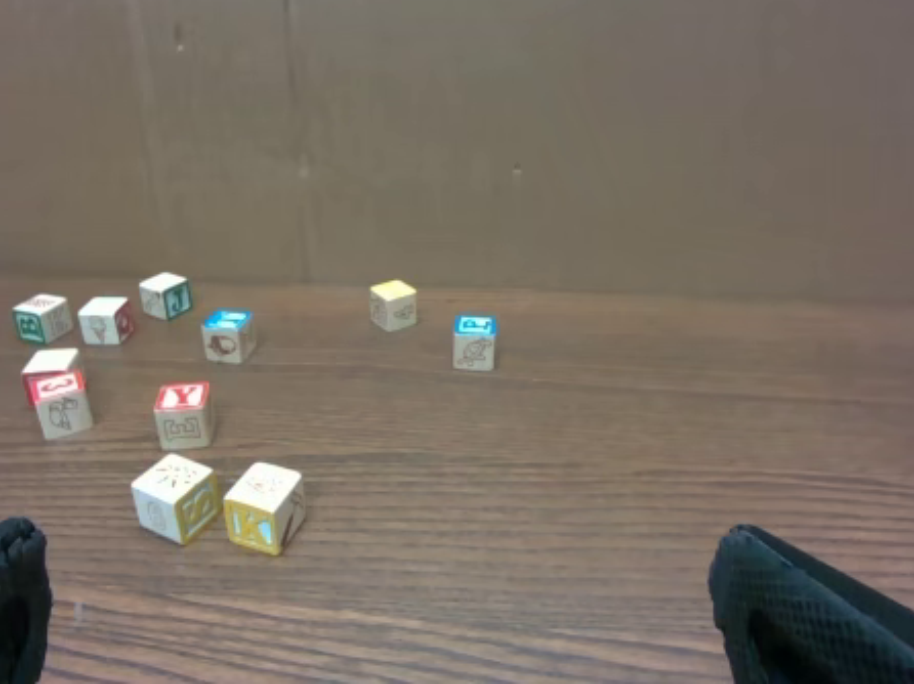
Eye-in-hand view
Query: What's the minimum gripper opening that fits around the cream cube seen at (177, 488), in mm?
Result: About 43 mm across.
Query: Depth estimate for the cream cube seen at (177, 488), please. I need it in mm.
Result: Roughly 335 mm from the viewpoint.
